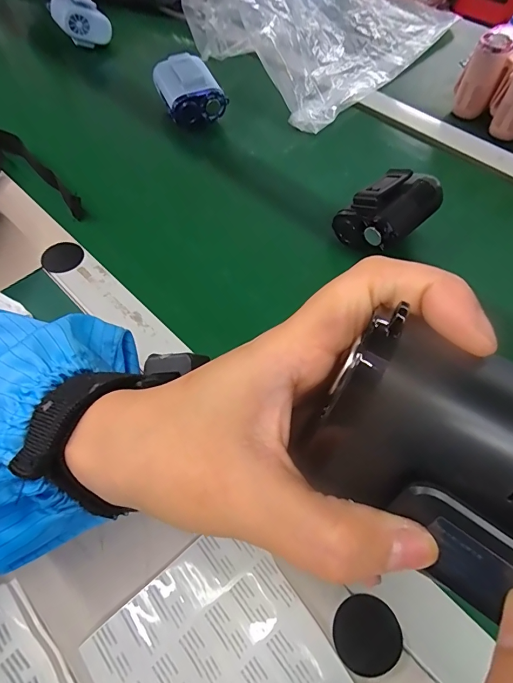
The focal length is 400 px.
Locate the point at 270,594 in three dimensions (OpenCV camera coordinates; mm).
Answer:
(8, 146, 228)

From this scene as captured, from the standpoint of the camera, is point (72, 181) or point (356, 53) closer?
point (356, 53)

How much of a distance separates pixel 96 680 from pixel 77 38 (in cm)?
78.3

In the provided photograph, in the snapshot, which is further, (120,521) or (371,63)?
(371,63)

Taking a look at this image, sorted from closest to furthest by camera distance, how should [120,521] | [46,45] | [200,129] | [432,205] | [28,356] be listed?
[28,356] < [120,521] < [432,205] < [200,129] < [46,45]

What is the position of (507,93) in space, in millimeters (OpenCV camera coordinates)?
(299, -295, 473)

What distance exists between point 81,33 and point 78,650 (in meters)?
0.766

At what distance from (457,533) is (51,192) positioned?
617 mm

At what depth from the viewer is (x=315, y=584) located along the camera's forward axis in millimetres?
240

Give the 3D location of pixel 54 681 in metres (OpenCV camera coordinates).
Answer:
(-0.105, 0.177, 0.207)

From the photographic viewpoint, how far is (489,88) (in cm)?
48.9

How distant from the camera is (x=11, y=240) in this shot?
1.368 feet

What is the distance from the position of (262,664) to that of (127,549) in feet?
0.330

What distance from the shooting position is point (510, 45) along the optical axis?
0.468m

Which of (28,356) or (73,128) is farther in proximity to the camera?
(73,128)

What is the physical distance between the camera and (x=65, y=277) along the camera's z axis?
367 mm

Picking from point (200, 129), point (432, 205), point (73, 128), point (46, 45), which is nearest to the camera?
point (432, 205)

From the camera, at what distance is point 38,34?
0.855 metres

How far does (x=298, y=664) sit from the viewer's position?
0.690ft

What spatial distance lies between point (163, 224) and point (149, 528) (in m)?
0.657

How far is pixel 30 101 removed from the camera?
0.966m

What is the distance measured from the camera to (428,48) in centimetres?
62.4

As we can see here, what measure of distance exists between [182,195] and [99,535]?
2.147ft
